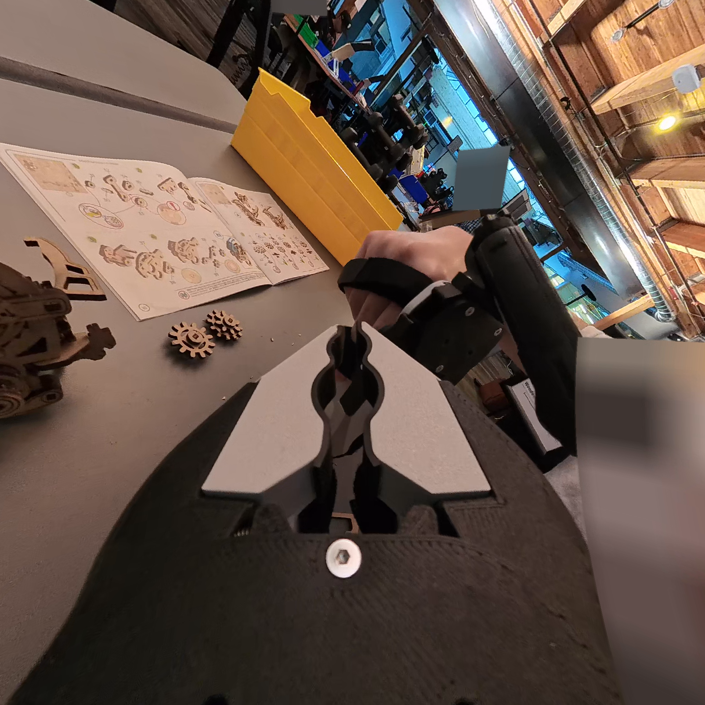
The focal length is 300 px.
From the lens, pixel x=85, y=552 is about 12.1cm away.
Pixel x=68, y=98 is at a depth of 25.1cm.
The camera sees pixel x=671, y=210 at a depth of 484.8cm.
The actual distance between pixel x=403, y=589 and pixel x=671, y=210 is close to 748.1cm.
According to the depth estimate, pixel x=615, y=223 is 498.5cm from the camera.
